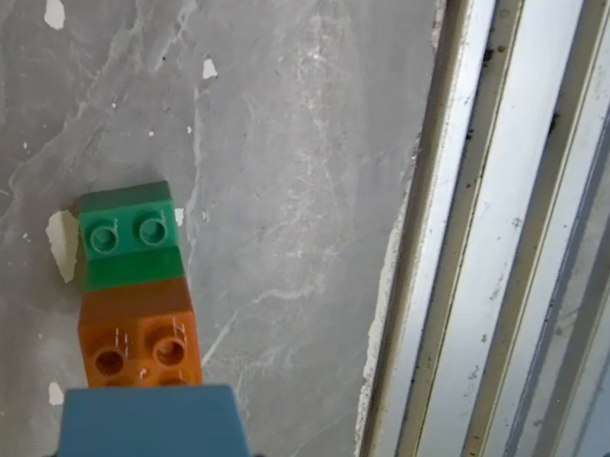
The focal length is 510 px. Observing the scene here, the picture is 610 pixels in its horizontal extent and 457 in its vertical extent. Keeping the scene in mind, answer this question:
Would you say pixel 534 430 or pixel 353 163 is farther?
pixel 534 430

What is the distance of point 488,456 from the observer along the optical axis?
26.7cm

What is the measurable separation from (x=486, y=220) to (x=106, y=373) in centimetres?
15.2

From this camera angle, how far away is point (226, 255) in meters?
0.194

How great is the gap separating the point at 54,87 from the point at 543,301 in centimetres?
20.4

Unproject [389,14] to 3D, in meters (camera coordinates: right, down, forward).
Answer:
(0.025, -0.067, 0.183)

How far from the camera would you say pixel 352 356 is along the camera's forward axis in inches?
8.96

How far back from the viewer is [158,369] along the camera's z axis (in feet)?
0.435

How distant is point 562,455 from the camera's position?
10.73 inches

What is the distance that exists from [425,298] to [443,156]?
5.3 centimetres

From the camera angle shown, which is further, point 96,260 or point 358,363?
point 358,363

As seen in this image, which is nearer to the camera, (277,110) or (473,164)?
(277,110)

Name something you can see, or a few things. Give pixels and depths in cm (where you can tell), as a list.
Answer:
- blue brick [154,452]
- rail [553,152]: 22.2 cm

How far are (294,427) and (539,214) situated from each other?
0.123 m

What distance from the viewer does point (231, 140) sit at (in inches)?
7.03

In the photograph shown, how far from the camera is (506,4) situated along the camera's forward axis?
0.194 metres

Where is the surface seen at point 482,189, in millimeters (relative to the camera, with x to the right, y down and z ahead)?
(59, -14, 215)

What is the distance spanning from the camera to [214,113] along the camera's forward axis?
0.568 ft
